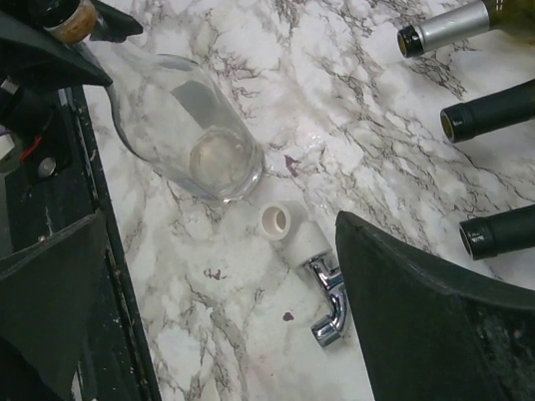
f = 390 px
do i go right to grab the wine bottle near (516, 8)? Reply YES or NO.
YES
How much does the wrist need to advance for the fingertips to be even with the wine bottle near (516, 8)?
22.3 cm
